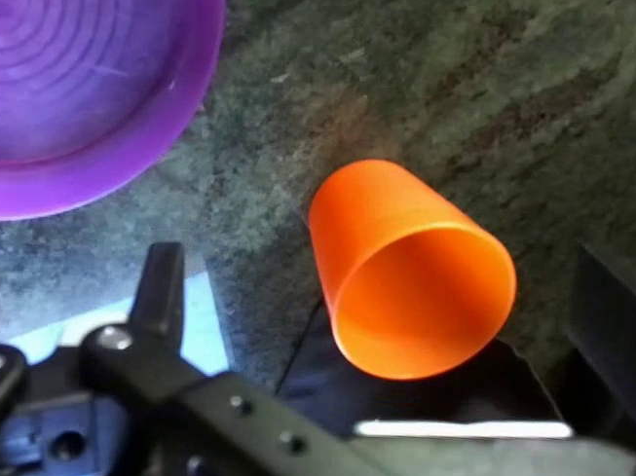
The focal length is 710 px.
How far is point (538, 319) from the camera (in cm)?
41.7
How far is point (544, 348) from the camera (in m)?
0.429
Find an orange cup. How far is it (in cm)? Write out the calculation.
Pixel: (418, 272)
Endpoints: (310, 211), (483, 347)
Apparent span = √((483 − 310)² + (347 − 211)²) = 220 px
Physical span ≈ 9.7 cm
Distance from the camera = focal length × physical span ÷ apparent span = 710 × 9.7 ÷ 220 = 31.3 cm
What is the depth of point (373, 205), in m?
0.298
